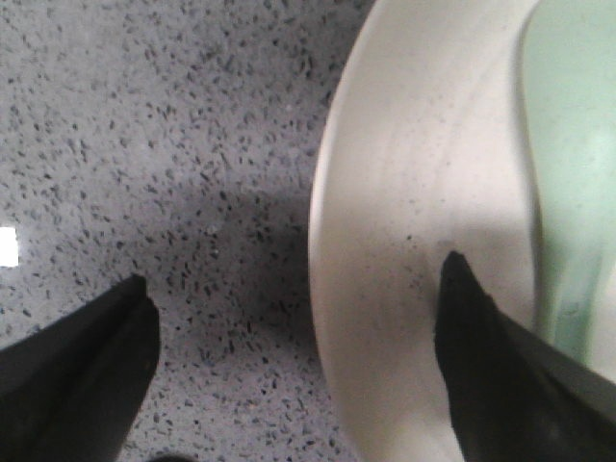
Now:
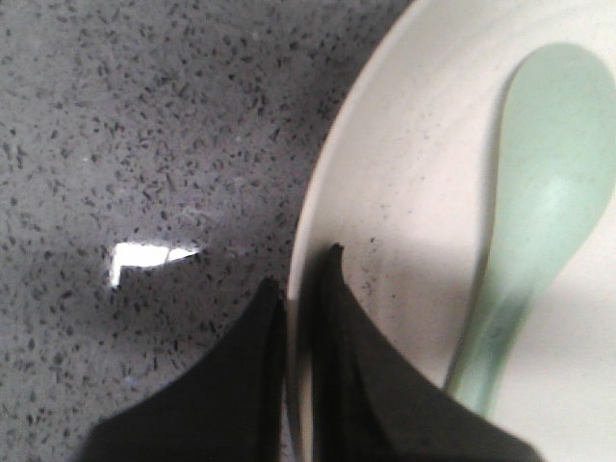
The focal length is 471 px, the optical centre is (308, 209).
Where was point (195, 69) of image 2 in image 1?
[239, 40]
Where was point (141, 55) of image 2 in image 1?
[184, 33]
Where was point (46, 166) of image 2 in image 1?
[108, 157]
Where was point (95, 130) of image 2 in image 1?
[149, 116]
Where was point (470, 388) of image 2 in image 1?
hidden
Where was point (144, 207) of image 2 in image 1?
[203, 189]
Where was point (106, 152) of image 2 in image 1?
[161, 137]
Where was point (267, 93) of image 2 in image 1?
[313, 55]
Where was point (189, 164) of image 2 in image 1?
[241, 140]
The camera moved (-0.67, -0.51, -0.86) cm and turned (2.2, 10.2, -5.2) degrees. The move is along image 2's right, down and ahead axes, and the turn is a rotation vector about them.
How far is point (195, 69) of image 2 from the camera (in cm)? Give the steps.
Same point in image 1: (239, 40)
Lens distortion: small
Corrected for the turn = (239, 40) rotated by (-2.2, -10.2, 5.2) degrees = (167, 44)
Shift in x = 167 − 195 = -28 px
Pixels from centre = 167 − 308 = -141 px
Depth = (focal length × move right − pixels from centre × move ahead) ÷ shift = (471 × (-0.67) − (-141) × (-0.86)) ÷ (-28) = (-315.57 − 121.26) ÷ (-28) = -436.83 ÷ (-28) = 15.6 cm
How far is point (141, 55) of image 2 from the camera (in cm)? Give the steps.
Same point in image 1: (184, 33)
Lens distortion: small
Corrected for the turn = (184, 33) rotated by (-2.2, -10.2, 5.2) degrees = (109, 28)
Shift in x = 109 − 141 = -32 px
Pixels from centre = 109 − 308 = -199 px
Depth = (focal length × move right − pixels from centre × move ahead) ÷ shift = (471 × (-0.67) − (-199) × (-0.86)) ÷ (-32) = (-315.57 − 171.14) ÷ (-32) = -486.71 ÷ (-32) = 15.2 cm
